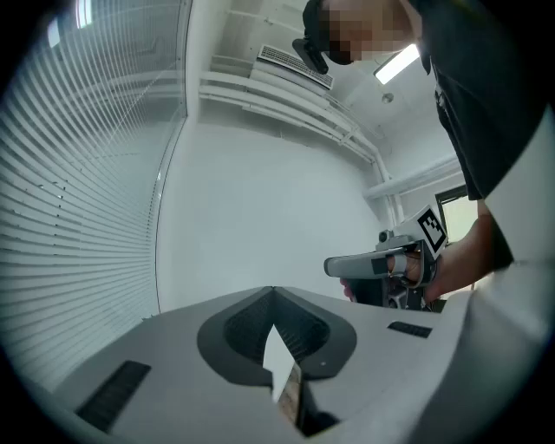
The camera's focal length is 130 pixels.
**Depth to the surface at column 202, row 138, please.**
It's roughly 1.18m from the lens.

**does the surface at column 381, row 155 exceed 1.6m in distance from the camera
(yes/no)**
Yes.

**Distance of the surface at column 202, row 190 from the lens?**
I'd estimate 1.05m.

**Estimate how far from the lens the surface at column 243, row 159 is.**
It's about 1.33m away.

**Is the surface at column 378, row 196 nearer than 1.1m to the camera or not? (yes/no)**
No.

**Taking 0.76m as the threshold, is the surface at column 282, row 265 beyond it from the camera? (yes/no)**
Yes.

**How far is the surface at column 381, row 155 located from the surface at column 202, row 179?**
Around 3.22m.

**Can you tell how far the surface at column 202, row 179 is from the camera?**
1.07m.

